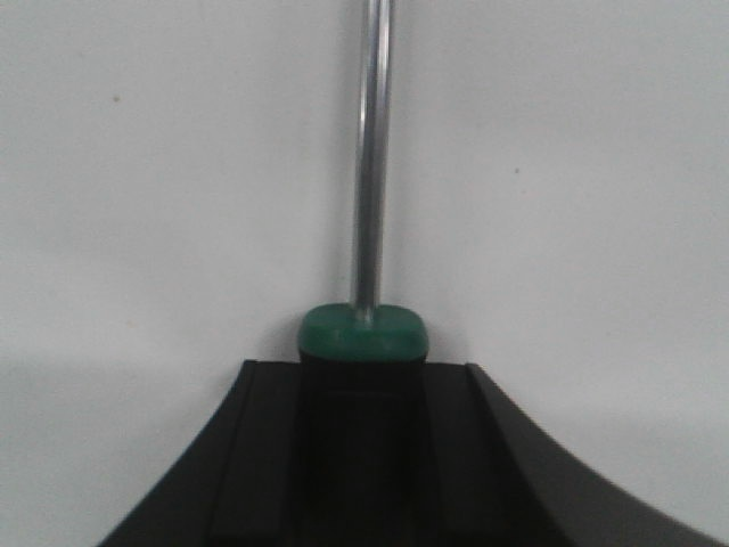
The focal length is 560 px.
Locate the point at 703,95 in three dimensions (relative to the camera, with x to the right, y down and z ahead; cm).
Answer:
(6.9, -3.2, 11.4)

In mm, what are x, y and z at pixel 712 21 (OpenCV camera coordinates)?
(69, -46, 112)

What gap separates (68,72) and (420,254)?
0.259 ft

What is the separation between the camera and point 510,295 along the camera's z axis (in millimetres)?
122

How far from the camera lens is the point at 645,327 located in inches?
4.89

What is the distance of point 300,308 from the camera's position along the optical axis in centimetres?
12.1

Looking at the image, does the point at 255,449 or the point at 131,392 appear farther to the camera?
the point at 131,392

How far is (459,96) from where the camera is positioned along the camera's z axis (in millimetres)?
113

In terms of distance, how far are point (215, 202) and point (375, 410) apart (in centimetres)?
5.3

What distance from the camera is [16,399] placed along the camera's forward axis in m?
0.124

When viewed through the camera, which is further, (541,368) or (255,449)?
(541,368)

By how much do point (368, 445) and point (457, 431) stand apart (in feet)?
0.055

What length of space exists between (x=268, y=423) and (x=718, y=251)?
0.328 ft

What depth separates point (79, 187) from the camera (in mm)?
116

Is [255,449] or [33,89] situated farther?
[33,89]

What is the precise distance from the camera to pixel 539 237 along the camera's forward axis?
0.120 m

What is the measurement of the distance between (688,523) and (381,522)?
0.084 meters

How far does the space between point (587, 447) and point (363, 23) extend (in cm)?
10.4

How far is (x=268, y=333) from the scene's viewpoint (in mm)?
122

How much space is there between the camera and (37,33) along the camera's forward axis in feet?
0.359

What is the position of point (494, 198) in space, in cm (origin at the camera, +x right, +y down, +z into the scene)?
(2.8, -1.2, 11.8)
